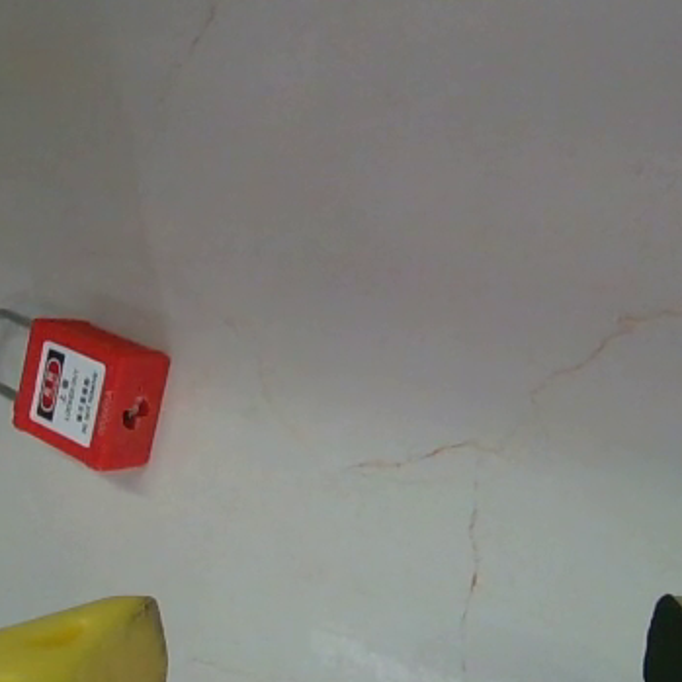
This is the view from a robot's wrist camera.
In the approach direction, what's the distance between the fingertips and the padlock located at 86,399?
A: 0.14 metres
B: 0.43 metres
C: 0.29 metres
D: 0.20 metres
A
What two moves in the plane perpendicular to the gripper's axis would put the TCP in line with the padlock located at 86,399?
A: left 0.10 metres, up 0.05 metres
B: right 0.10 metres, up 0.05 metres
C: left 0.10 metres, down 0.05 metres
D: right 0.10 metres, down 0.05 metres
C
